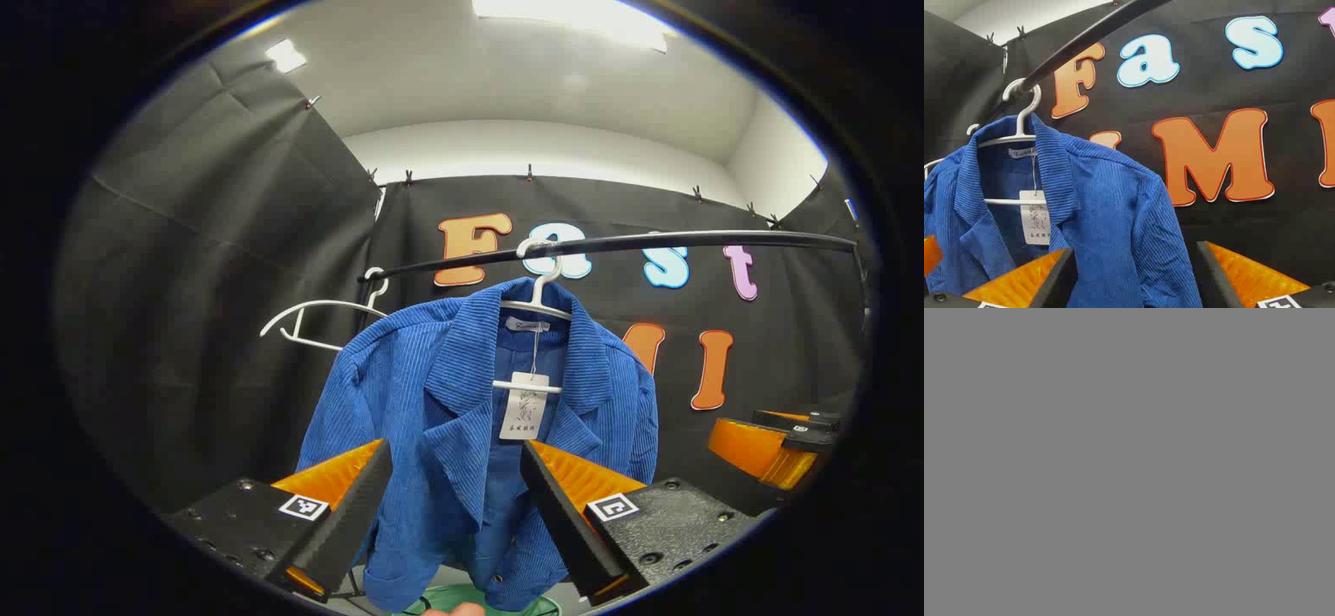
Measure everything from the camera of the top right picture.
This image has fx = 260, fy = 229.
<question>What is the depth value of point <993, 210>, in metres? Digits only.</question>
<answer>0.335</answer>
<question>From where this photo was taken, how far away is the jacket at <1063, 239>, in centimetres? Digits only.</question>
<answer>28.9</answer>
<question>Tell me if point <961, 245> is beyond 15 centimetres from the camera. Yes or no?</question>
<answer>yes</answer>
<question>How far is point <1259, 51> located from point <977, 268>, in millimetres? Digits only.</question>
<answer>1004</answer>
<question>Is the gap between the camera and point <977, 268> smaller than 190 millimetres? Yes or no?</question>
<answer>no</answer>
